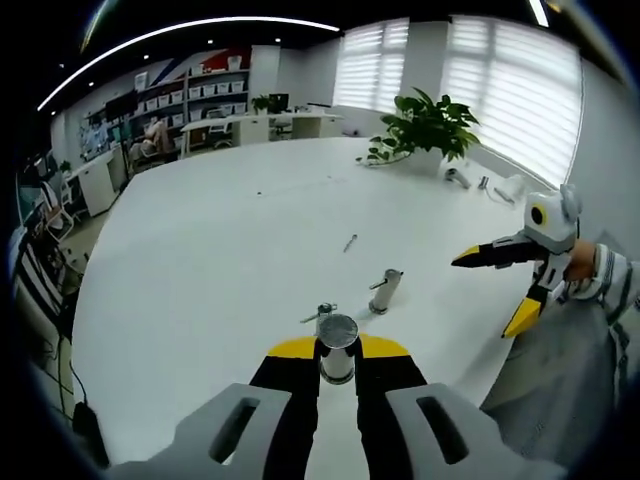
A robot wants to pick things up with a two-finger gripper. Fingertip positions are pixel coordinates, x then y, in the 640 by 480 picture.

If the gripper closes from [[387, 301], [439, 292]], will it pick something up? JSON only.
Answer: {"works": false, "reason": "finger_hits_object"}

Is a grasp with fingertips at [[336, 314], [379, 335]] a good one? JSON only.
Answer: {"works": false, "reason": "misses"}

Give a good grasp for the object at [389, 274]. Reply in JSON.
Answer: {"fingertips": [[363, 282], [410, 299]]}

